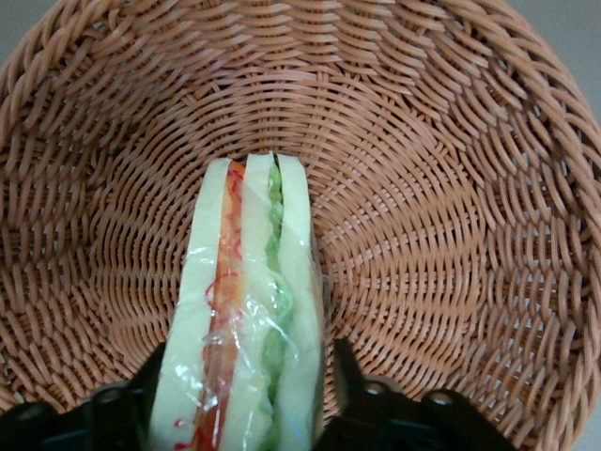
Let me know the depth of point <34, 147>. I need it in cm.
Its depth is about 17.0 cm.
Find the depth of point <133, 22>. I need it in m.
Depth: 0.156 m.
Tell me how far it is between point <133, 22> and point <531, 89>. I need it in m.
About 0.166 m, straight-line.
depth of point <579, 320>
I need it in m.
Approximately 0.151 m.
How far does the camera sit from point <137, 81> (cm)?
I'd estimate 17.6 cm.
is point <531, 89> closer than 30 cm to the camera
yes
